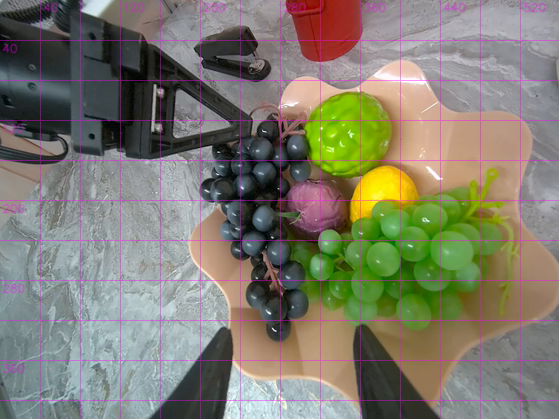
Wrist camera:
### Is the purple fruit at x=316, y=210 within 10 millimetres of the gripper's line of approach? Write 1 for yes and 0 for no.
0

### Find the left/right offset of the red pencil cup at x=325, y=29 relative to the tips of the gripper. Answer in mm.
Right: 47 millimetres

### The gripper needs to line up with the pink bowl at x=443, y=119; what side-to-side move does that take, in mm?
Right: 126 millimetres

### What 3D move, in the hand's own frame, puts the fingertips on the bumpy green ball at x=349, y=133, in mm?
Right: 46 millimetres, up: 53 millimetres, forward: 120 millimetres

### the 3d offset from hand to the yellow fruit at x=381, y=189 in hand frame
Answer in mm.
Right: 71 millimetres, up: 18 millimetres, forward: 103 millimetres

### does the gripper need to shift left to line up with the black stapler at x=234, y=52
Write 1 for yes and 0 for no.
1

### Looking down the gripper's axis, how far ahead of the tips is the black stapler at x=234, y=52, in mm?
343 millimetres

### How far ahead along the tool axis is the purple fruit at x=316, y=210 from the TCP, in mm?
106 millimetres

